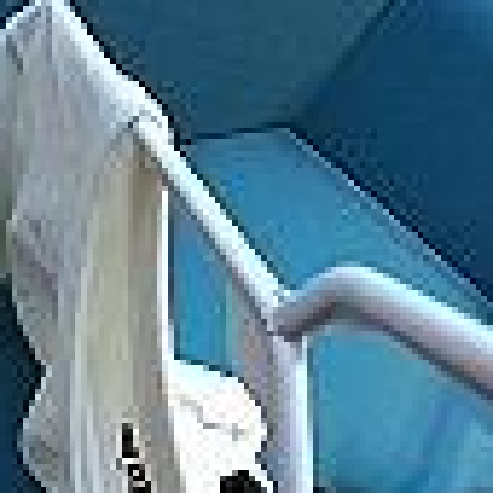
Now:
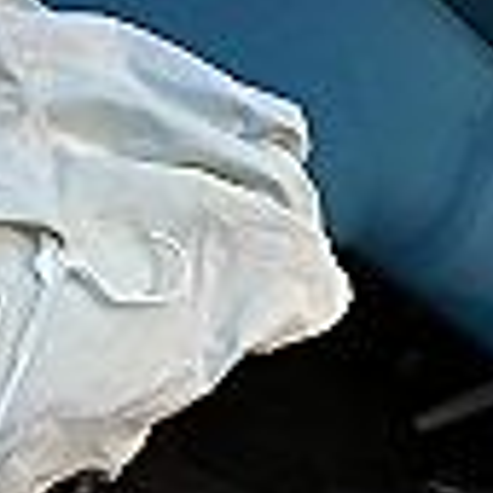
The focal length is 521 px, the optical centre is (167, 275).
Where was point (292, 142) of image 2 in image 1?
[248, 437]
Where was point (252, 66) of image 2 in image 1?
[221, 335]
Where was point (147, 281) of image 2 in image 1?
out of view
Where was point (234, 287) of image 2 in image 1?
out of view
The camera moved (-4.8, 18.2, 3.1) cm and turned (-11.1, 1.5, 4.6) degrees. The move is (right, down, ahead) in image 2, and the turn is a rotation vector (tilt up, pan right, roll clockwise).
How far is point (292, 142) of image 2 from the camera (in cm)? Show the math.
In image 1: (248, 437)
Lens distortion: small
Without the rotation = (248, 437) rotated by (11.1, -1.5, -4.6) degrees = (239, 325)
Parallax in y = 325 - 142 = 183 px
Pixels from centre = 325 - 275 = 50 px
Depth = (focal length · move down - pixels from centre · move ahead) / parallax = (521 · 18.2 - 50 · 3.1) / 183 = (9482.2 - 155) / 183 = 9327.2 / 183 = 51.0 cm
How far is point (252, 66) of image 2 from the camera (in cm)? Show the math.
In image 1: (221, 335)
Lens distortion: small
Without the rotation = (221, 335) rotated by (11.1, -1.5, -4.6) degrees = (208, 230)
Parallax in y = 230 - 66 = 164 px
Pixels from centre = 230 - 275 = -45 px
Depth = (focal length · move down - pixels from centre · move ahead) / parallax = (521 · 18.2 - (-45) · 3.1) / 164 = (9482.2 - (-139.5)) / 164 = 9621.7 / 164 = 58.7 cm
